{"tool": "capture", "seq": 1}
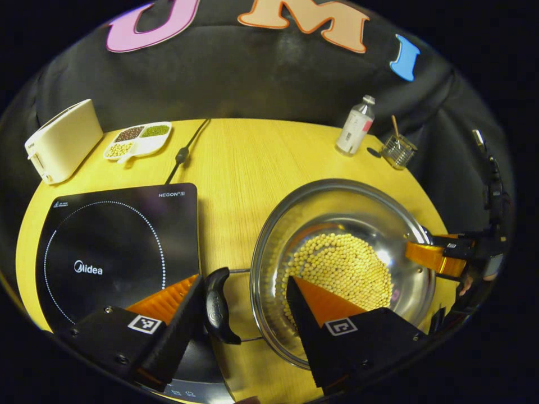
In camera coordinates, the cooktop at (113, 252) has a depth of 5.0 in.
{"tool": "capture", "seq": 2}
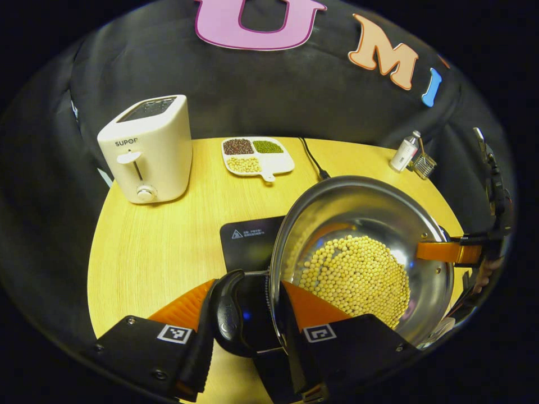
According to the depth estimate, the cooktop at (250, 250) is 8.0 in from the camera.
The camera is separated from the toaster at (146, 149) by 7.4 in.
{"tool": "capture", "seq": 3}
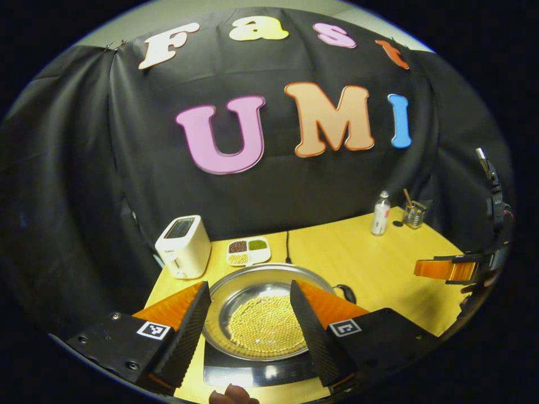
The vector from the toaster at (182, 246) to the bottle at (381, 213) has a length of 26.9 in.
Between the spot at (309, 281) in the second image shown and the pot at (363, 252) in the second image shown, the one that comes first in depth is the spot at (309, 281) in the second image shown.
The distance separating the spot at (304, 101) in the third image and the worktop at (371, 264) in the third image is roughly 25.2 in.
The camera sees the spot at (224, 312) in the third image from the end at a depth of 4.2 in.
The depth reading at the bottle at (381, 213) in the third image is 22.4 in.
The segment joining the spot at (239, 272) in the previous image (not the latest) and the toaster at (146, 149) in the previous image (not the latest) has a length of 8.2 in.
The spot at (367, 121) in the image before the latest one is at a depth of 19.9 in.
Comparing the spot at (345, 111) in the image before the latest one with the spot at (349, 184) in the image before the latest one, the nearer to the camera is the spot at (349, 184) in the image before the latest one.
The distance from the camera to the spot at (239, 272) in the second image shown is 5.3 in.
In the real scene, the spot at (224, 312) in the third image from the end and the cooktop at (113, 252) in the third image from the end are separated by 5.4 in, point to point.
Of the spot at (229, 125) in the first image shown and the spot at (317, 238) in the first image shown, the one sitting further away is the spot at (229, 125) in the first image shown.
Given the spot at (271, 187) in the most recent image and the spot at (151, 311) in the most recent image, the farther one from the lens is the spot at (271, 187) in the most recent image.
